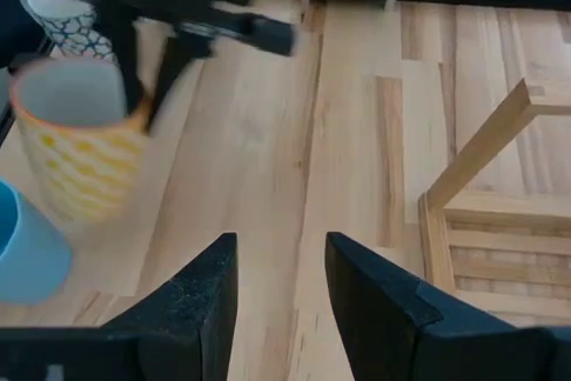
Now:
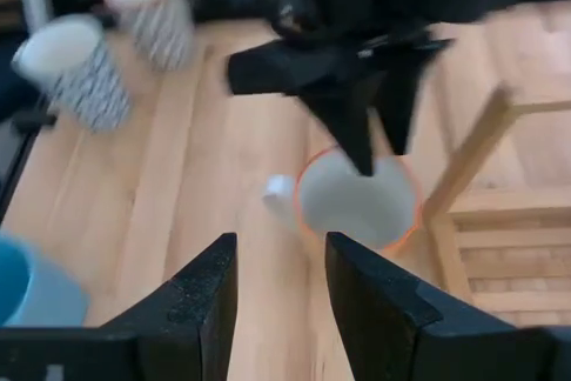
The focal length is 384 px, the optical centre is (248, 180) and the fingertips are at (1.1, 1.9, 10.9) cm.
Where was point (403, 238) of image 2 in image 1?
[395, 229]
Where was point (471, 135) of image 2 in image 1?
[480, 132]
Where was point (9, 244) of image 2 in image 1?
out of view
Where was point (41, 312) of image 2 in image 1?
[22, 265]
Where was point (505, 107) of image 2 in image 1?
[526, 104]
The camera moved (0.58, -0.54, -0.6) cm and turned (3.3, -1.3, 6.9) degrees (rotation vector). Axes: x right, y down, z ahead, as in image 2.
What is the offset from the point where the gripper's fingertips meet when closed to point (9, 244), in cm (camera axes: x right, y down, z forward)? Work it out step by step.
Match in image 1: out of view, so can't triangulate
Depth by eye: about 28.5 cm
Right of the camera: about -17.9 cm
Down from the camera: about 4.8 cm
Offset = (right, down, depth) - fingertips = (-17.9, 4.8, 28.5) - (1.1, 1.9, 10.9) = (-19.0, 2.9, 17.6) cm
Between the fingers? no
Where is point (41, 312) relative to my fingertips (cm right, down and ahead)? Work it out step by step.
Match in image 1: (22, 265)
Lens distortion: small
With the camera's turn undone = (22, 265) rotated by (-3.3, 1.3, -6.9) degrees = (43, 314)
Parallax in x = 43 - 41 = 2 px, too small to triangulate
Depth by eye: about 28.0 cm
Right of the camera: about -15.3 cm
Down from the camera: about 9.7 cm
Offset = (right, down, depth) - fingertips = (-15.3, 9.7, 28.0) - (1.1, 1.9, 10.9) = (-16.4, 7.8, 17.1) cm
Between the fingers? no
